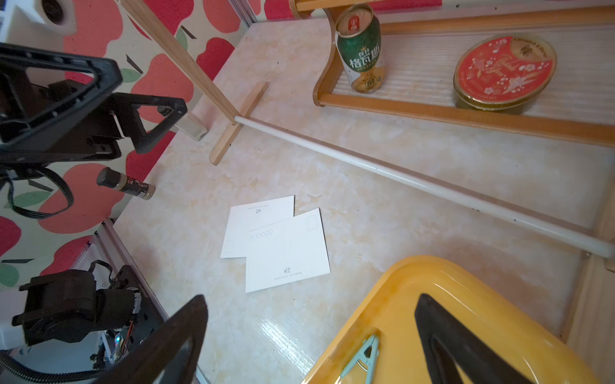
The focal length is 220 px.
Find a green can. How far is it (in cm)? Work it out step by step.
Pixel: (357, 26)
Endpoints: (338, 51), (381, 46)
Size in pixels = √((381 - 338)² + (51 - 46)²) = 43 px
Physical size ≈ 6.2 cm
Distance = focal length × physical size / size in pixels = 220 × 6.2 / 43 = 31.7 cm
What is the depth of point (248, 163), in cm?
46.1
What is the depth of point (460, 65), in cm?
29.8
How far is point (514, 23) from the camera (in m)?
0.326
